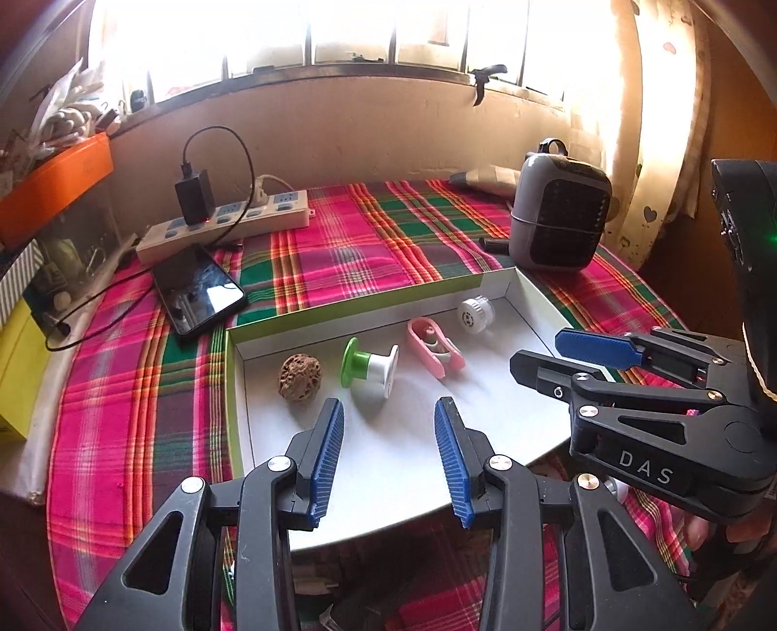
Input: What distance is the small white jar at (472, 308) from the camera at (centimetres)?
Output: About 22.0 centimetres.
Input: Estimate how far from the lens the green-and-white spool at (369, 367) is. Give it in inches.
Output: Approximately 7.1 inches.
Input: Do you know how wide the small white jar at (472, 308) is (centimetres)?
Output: About 2.9 centimetres.
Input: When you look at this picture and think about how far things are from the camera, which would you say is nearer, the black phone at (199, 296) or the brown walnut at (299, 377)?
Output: The brown walnut is closer to the camera.
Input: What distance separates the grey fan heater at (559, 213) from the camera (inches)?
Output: About 9.8 inches from the camera.
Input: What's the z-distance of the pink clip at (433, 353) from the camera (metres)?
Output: About 0.206 metres from the camera.
